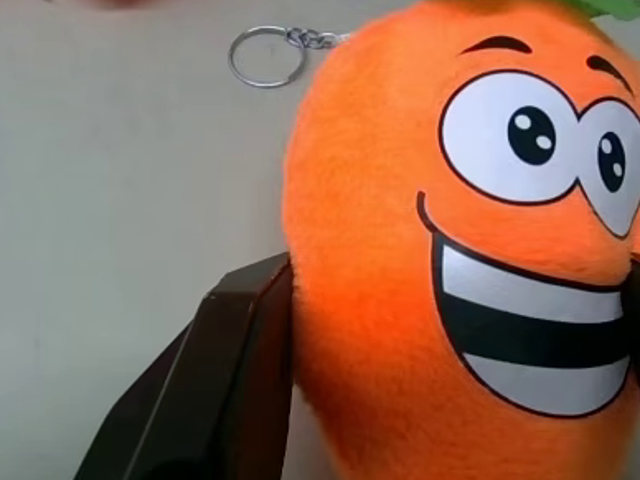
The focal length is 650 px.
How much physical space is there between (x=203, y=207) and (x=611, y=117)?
0.077 metres

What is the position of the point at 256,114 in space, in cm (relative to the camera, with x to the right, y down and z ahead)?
(-1.3, -2.7, 14.2)

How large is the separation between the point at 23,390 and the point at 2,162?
47 millimetres

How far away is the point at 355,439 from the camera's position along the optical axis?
0.299ft

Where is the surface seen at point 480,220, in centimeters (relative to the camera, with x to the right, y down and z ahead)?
(2.2, -0.3, 8.7)

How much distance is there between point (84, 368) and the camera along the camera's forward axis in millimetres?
115

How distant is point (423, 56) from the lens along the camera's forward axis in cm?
9.6

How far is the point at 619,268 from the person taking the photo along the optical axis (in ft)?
0.301

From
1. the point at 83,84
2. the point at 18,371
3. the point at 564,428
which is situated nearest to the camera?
the point at 564,428

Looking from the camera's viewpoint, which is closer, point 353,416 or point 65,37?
point 353,416

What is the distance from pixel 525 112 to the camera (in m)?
0.092

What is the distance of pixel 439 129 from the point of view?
0.091m

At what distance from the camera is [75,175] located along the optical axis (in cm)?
13.3

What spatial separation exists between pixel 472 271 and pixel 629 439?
40 millimetres

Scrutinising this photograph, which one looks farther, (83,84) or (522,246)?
(83,84)

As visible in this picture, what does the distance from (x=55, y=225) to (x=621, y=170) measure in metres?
0.101

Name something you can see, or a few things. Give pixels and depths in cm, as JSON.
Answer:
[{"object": "small smiling carrot toy", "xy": [479, 282], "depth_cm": 8.5}]

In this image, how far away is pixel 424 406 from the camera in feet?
0.281
